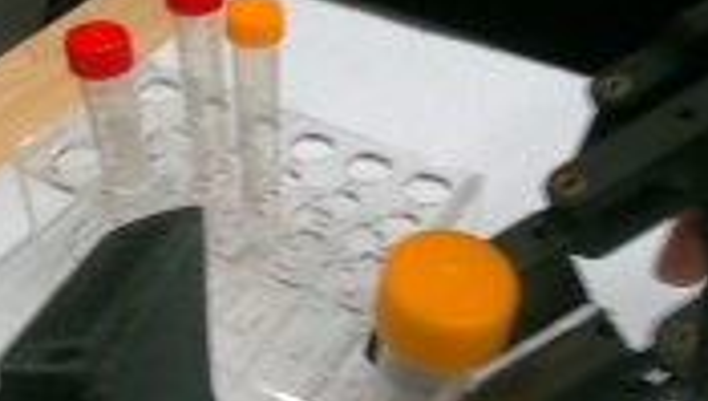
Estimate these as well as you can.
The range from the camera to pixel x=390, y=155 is 33.1 cm.
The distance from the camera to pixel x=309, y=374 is 33.8 cm.
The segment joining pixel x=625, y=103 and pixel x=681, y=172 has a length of 1.8 cm.
